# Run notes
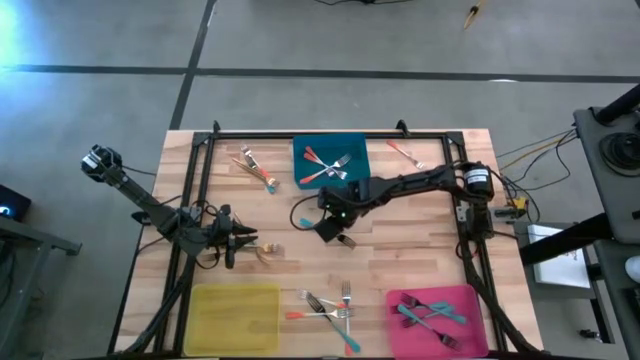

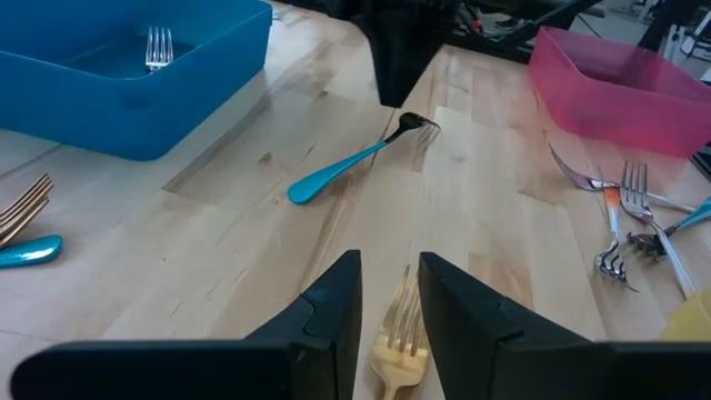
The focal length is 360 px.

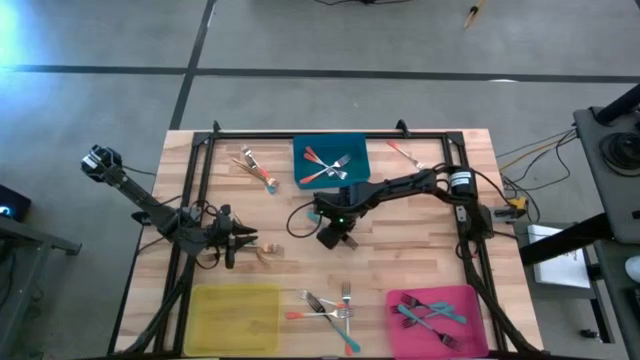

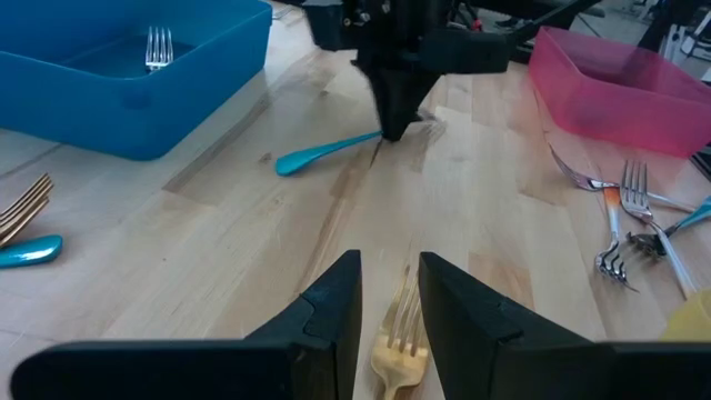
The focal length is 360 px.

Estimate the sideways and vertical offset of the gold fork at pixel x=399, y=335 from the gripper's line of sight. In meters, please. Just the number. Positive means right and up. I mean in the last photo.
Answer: [0.012, -0.080]
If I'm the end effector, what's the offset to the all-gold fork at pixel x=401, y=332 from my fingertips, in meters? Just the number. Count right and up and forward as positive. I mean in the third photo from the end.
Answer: [0.013, -0.079, 0.065]
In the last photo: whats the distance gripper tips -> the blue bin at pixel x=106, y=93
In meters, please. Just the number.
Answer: 0.225
